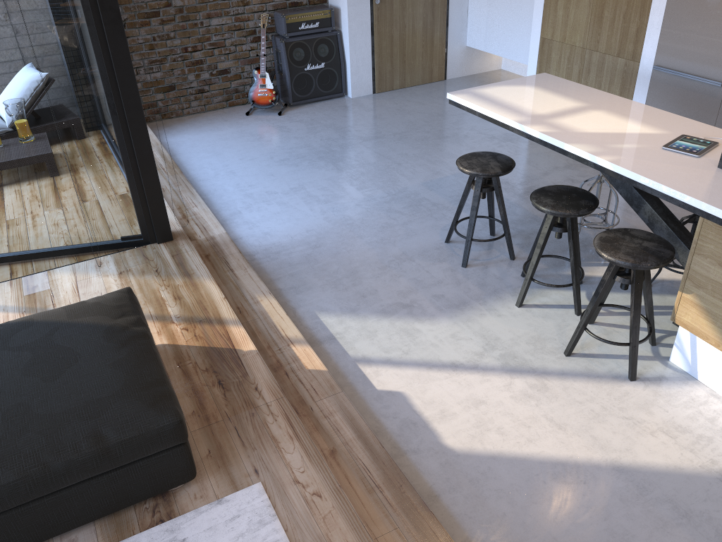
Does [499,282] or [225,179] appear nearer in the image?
[499,282]

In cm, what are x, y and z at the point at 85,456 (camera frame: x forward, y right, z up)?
(208, -92, -58)

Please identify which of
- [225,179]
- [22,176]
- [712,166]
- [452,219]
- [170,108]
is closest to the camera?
[712,166]

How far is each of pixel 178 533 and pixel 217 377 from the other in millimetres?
820

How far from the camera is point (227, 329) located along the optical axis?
126 inches

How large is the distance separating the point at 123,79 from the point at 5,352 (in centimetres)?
167

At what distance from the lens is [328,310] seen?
11.9ft

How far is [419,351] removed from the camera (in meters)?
3.29

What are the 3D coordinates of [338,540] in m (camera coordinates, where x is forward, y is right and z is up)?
(2.15, -0.08, -0.89)

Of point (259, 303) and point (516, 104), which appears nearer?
point (259, 303)

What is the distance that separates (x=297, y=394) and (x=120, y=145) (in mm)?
1856

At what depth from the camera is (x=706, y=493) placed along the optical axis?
2488mm

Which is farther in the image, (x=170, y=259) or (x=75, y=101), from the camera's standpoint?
(x=170, y=259)

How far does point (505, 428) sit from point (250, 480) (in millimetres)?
1160

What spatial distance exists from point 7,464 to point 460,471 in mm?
1688

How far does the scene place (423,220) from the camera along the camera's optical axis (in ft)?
14.8

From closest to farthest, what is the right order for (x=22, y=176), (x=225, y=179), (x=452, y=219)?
(x=22, y=176), (x=452, y=219), (x=225, y=179)

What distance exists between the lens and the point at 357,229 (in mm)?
4454

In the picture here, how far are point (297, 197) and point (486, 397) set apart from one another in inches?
100

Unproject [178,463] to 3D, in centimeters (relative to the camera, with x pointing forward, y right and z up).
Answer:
(227, -66, -66)

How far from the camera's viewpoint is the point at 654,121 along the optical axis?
11.4ft

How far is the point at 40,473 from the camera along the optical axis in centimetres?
203

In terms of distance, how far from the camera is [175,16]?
20.5ft
